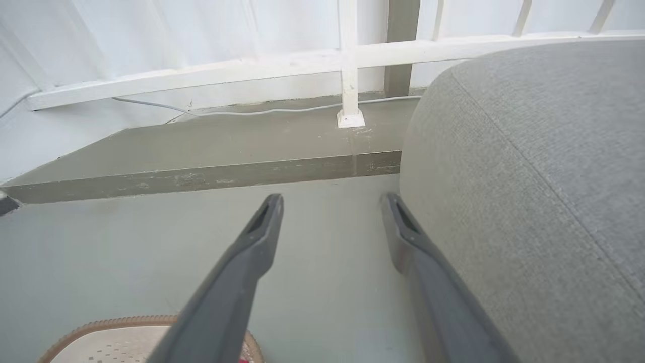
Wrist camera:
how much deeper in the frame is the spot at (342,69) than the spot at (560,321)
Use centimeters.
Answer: By about 44.3 cm.
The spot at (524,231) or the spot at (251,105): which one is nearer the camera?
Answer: The spot at (524,231) is nearer.
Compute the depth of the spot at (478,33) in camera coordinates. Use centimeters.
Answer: About 61.5 cm.
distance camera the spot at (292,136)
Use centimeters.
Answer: It's about 66.7 cm away.
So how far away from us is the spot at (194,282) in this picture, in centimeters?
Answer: Estimated at 47.3 cm.
